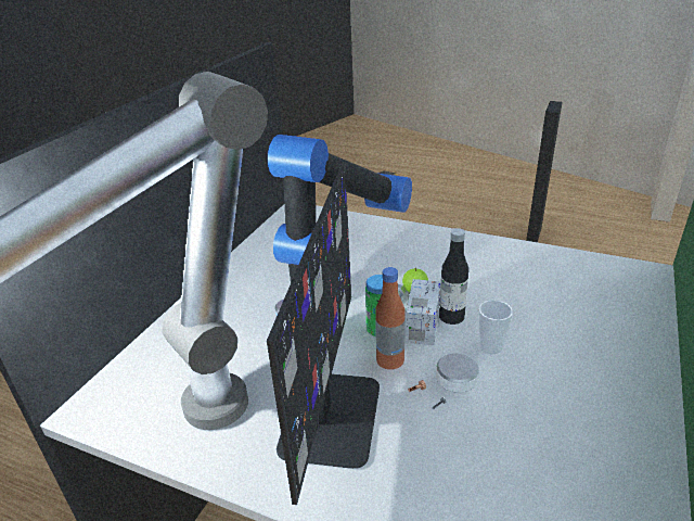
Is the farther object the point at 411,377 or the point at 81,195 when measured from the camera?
the point at 411,377

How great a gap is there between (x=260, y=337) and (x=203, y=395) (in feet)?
0.859

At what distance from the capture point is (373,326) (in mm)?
1277

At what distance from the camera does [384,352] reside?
3.889 feet

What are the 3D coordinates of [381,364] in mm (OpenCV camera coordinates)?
(73, 220, 1210)

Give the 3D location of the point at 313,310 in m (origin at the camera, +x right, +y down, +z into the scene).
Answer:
(-0.051, 0.078, 0.877)

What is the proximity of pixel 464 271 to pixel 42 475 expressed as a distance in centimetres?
157.1

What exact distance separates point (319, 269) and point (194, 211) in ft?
0.740

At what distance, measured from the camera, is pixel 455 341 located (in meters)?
1.274

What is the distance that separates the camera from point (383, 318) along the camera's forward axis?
1138 mm

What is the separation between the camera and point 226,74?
1458 mm

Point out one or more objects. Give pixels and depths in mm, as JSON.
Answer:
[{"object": "box", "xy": [422, 312], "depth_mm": 1228}, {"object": "monitor", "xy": [313, 355], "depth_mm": 895}, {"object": "bottle", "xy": [454, 281], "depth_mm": 1258}]

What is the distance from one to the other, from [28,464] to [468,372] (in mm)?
1605

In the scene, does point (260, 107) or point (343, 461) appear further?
point (343, 461)

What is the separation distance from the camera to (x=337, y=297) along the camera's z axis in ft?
3.547

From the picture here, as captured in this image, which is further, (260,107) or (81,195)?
(260,107)

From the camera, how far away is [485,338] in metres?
1.215

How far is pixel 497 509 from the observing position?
3.042 ft
